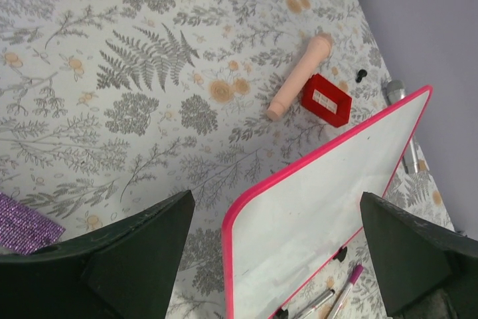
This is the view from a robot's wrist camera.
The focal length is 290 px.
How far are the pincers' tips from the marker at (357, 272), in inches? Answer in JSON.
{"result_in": 17.4}
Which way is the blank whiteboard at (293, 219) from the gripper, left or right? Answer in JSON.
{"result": "right"}
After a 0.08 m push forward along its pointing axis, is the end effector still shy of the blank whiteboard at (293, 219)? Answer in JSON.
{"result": false}
